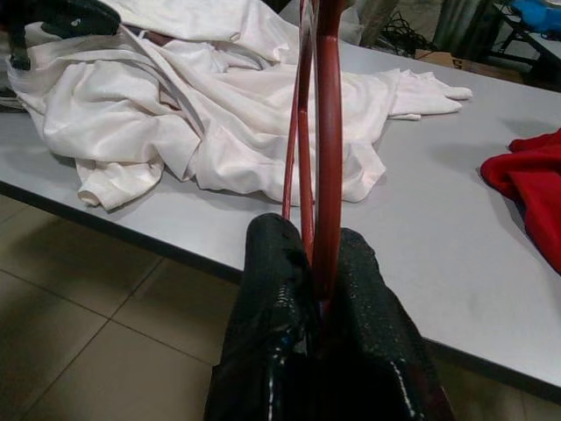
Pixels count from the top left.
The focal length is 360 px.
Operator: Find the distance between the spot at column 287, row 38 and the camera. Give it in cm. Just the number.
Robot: 49.8
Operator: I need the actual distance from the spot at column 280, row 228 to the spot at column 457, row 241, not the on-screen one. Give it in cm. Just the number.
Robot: 27.2
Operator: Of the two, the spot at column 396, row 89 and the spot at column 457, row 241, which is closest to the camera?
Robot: spot at column 457, row 241
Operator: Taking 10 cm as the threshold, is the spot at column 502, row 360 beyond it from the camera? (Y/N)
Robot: Y
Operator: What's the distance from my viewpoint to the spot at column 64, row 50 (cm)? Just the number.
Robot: 31.9
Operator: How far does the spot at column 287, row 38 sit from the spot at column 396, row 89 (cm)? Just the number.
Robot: 18.5
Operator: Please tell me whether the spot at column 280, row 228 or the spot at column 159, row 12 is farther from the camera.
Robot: spot at column 159, row 12
